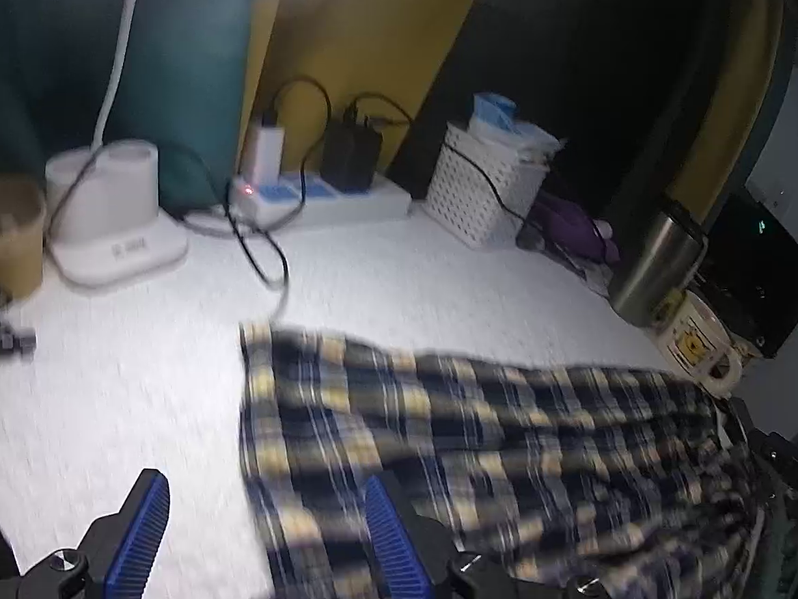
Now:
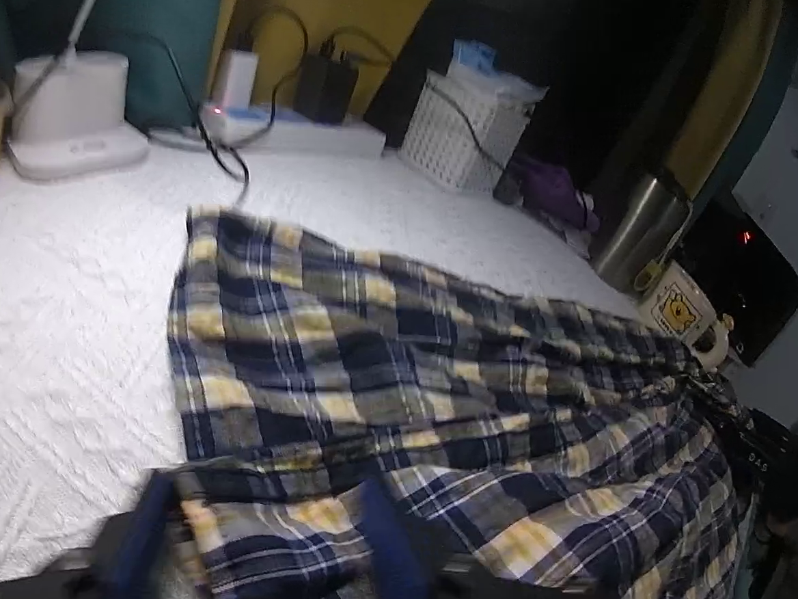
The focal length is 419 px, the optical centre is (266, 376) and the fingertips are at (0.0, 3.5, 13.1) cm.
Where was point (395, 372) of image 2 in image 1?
[430, 491]
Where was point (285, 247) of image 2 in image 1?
[331, 363]
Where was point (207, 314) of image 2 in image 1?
[273, 452]
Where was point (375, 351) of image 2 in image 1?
[414, 472]
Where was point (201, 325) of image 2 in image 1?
[269, 463]
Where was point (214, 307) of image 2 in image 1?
[279, 444]
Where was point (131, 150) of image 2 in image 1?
[172, 249]
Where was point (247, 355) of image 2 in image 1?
[309, 483]
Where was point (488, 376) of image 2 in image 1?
[509, 465]
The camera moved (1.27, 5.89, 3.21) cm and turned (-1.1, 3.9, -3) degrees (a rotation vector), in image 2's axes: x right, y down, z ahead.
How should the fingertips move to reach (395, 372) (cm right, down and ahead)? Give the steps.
Same point in image 1: (430, 491)
Lens distortion: too large to triangulate
Depth by eye: about 17.0 cm
Right of the camera: about 5.4 cm
Down from the camera: about -0.2 cm
From the fingertips = (right, down, depth) - fingertips = (5.4, -0.2, 17.0) - (0.0, 3.5, 13.1) = (5.4, -3.7, 3.9) cm
If I closed now, would that point be between the fingertips? no
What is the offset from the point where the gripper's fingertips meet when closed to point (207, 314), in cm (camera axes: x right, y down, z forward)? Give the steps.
Same point in image 1: (273, 452)
Lens distortion: small
Corrected for the turn = (273, 452) rotated by (1.1, -3.9, 3) degrees = (241, 443)
Shift in y = 443 - 314 = 129 px
Pixels from centre = 443 - 376 = 67 px
Depth = (focal length * move down - pixels from centre * move ahead) / shift = (419 * 5.89 - 67 * 3.21) / 129 = (2467.91 - 215.07) / 129 = 2252.84 / 129 = 17.5 cm
Right of the camera = (x - centre x) * depth / focal length = (207 - 266) * 17.5 / 419 = -2.5 cm
Down from the camera = (y - centre y) * depth / focal length = (314 - 376) * 17.5 / 419 = -2.6 cm
From the fingertips = (right, down, depth) - fingertips = (-2.5, -2.6, 17.5) - (0.0, 3.5, 13.1) = (-2.5, -6.1, 4.4) cm
If I closed now, would that point be between the fingertips? no
